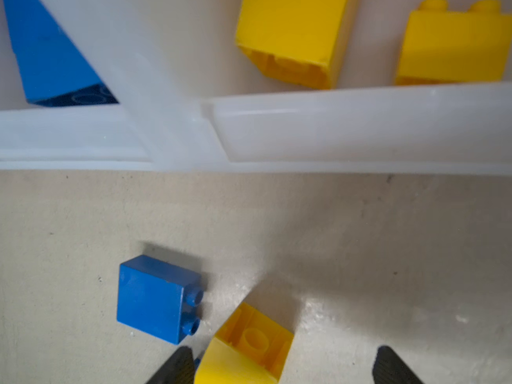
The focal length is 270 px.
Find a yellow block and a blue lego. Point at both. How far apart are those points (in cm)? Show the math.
Yellow block: at (240, 370), depth ≈ 11.2 cm
Blue lego: at (159, 289), depth ≈ 13.5 cm
Gap in the image plane ≈ 5.2 cm
Depth gap = 13.5 - 11.2 = 2.3 cm
Distance = √(gap in the image plane² + depth gap²) = √(5.2² + 2.3²) = 5.7 cm
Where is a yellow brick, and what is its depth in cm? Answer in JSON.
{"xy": [457, 45], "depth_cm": 8.4}
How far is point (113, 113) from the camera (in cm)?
9.0
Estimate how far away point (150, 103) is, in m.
0.074
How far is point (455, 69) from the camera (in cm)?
8.5
